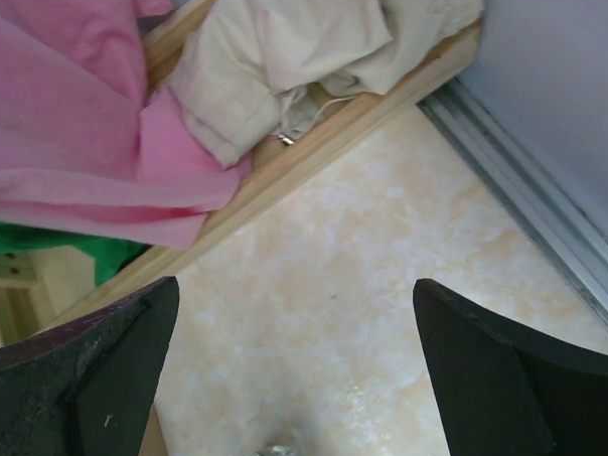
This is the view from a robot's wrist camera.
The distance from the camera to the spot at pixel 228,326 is 39 centimeters.
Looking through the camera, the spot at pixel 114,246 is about 35 centimeters away.
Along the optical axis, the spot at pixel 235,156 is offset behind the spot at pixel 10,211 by 21 centimeters.
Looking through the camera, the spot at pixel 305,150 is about 36 centimeters away.
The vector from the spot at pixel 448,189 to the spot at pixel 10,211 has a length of 32 centimeters.
